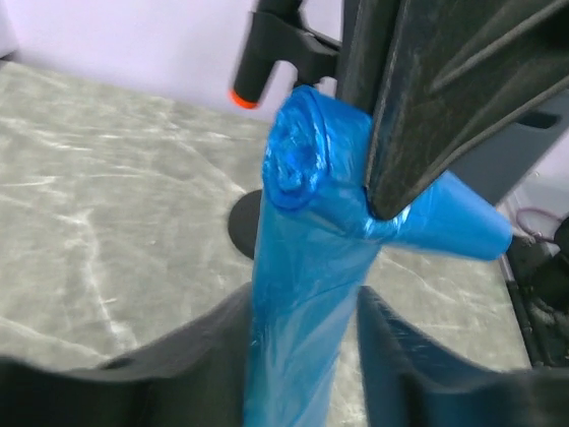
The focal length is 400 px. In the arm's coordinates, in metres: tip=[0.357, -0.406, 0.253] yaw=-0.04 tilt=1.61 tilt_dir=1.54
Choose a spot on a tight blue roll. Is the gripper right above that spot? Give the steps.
Tight blue roll: at (321, 239)
Where the gripper would land: (308, 293)
Offset right in the picture ≈ -0.005 m (measured in the arm's xy plane; from this camera angle, the point appears right of the landing spot)
Offset up in the picture ≈ -0.012 m (measured in the arm's xy plane; from this camera angle, the point appears above the landing spot)
Picture right, in the arm's axes = (cos(yaw), sin(yaw)) = (cos(-0.04), sin(-0.04)) = (0.999, -0.040)
Picture up, in the arm's axes = (-sin(yaw), cos(yaw)) = (0.040, 0.999)
Move = offset right * picture right + offset up * picture up = -0.005 * (0.999, -0.040) + (-0.012) * (0.040, 0.999) = (-0.005, -0.012) m
New position = tip + move = (0.357, -0.406) + (-0.005, -0.012) = (0.352, -0.418) m
Distance to move = sqrt((-0.005)^2 + (-0.012)^2) = 0.013 m
Lined up (within 0.02 m)? 0.013 < 0.02, so yes
